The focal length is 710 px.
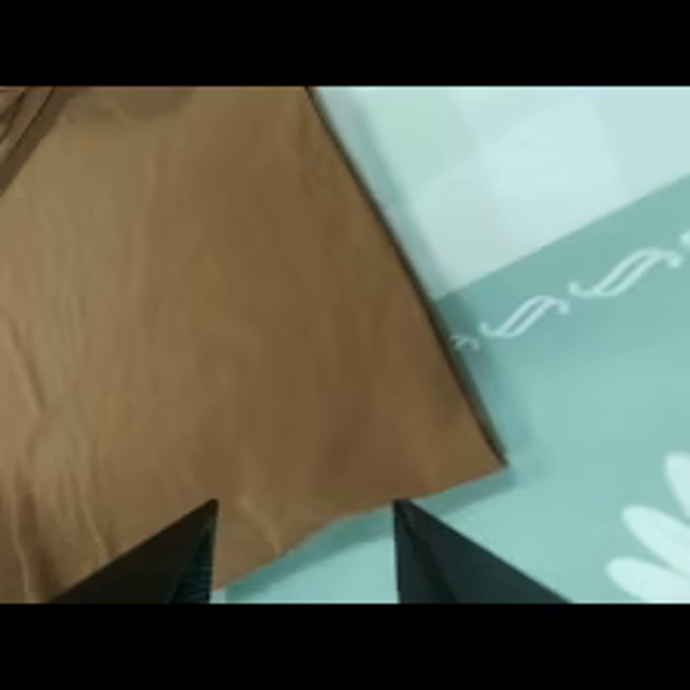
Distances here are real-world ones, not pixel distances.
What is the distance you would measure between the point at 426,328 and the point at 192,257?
14.1cm

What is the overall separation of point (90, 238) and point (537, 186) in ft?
0.903

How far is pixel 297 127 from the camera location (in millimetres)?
296

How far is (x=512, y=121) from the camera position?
234 mm

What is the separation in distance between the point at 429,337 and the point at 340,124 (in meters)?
0.093

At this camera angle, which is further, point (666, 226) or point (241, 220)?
point (241, 220)

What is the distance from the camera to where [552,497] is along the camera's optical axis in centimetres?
24.5

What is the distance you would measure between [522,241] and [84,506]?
0.354m

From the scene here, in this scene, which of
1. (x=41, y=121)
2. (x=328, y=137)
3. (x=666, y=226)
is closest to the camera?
(x=666, y=226)

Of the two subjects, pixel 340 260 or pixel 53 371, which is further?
pixel 53 371

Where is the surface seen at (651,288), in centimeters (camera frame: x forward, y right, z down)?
(21.3, 10.6, -2.9)

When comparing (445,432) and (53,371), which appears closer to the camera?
(445,432)

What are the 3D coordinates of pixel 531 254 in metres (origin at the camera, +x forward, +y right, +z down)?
(0.237, 0.078, -0.043)

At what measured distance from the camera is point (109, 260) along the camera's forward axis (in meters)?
0.408

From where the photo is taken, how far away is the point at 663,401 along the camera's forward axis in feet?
0.706

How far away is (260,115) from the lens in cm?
30.9

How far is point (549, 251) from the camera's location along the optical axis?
0.232m

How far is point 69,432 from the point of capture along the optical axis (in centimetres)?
47.8

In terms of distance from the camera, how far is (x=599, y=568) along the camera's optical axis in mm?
238

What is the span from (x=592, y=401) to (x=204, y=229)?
20.1 cm

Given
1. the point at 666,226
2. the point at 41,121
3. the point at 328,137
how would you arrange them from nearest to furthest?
the point at 666,226 < the point at 328,137 < the point at 41,121

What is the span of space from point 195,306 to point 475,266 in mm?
160

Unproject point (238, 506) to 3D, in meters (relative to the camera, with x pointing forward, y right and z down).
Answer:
(0.366, -0.031, 0.064)
